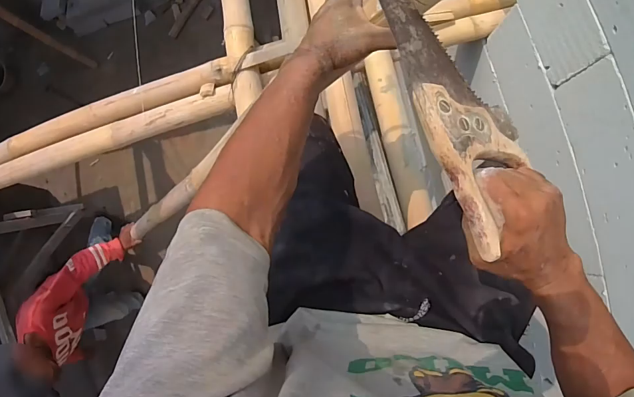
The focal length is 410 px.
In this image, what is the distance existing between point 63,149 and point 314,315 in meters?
0.720

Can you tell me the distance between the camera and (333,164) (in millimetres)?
557

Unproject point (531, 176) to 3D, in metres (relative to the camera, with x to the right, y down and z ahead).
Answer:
(0.184, -0.014, 0.321)

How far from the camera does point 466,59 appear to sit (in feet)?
3.233

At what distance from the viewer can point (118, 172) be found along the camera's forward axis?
2.430 m

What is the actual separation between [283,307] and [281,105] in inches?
9.45

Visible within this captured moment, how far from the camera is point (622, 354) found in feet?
0.932

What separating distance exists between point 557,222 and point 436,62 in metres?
0.180

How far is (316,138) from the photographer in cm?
55.2

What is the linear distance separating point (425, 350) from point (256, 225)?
0.242m

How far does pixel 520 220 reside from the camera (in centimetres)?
28.9

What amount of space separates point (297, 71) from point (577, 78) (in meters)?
0.518

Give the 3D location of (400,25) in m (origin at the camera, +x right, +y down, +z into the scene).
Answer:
(0.074, -0.155, 0.341)

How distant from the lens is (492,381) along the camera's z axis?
377 mm

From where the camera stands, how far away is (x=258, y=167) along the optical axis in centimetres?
35.1

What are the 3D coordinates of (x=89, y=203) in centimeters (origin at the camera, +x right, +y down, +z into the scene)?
(-143.4, 9.4, 231.0)

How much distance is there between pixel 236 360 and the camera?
0.792 ft

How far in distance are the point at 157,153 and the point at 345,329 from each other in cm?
241.5
